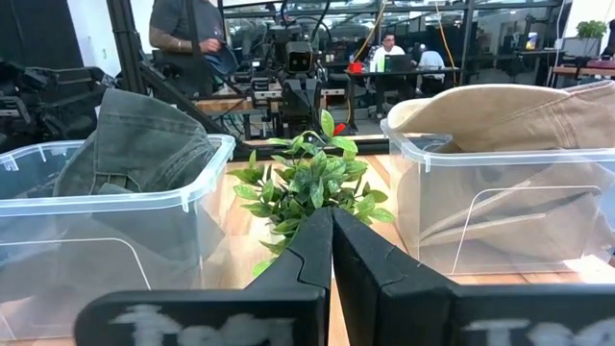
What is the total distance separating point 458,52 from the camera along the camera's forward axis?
3.839 metres

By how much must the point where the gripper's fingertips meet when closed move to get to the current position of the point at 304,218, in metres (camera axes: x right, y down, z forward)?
(-0.013, 0.022, 0.173)

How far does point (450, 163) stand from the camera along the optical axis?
282 millimetres

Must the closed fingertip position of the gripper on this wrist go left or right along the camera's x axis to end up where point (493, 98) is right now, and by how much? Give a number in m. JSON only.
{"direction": "right", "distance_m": 0.159}

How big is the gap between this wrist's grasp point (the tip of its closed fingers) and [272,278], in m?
0.051

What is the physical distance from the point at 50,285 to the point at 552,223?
0.468 metres

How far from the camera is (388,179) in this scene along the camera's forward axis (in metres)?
0.614

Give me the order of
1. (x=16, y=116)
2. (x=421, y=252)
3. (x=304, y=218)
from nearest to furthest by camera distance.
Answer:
1. (x=304, y=218)
2. (x=421, y=252)
3. (x=16, y=116)

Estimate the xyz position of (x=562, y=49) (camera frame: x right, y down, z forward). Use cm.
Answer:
(284.7, -138.1, 344.5)

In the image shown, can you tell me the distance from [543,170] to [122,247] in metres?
0.368

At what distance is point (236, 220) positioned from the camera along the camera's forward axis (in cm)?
48.2

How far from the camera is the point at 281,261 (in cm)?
6.8

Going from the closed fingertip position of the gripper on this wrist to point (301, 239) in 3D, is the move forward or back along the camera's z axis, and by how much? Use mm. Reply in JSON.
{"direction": "back", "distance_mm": 30}

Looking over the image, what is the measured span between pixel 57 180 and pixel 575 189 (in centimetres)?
53.5

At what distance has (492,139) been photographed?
0.311 metres

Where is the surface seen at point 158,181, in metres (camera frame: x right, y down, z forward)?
(-0.163, 0.008, 0.340)

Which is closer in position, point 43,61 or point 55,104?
point 55,104

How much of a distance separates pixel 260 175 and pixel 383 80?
392.5 cm

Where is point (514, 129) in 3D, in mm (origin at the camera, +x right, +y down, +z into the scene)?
(198, -42, 296)

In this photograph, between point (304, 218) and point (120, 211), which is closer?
point (120, 211)

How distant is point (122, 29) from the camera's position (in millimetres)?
627

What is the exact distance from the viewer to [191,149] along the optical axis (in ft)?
1.119

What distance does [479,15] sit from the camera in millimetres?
3704

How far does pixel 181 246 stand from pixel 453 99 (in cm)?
27.1

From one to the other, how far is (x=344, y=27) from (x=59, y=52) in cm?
287.5

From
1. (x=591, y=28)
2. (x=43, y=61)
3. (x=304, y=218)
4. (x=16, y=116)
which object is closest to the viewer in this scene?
(x=304, y=218)

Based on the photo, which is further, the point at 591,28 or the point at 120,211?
the point at 591,28
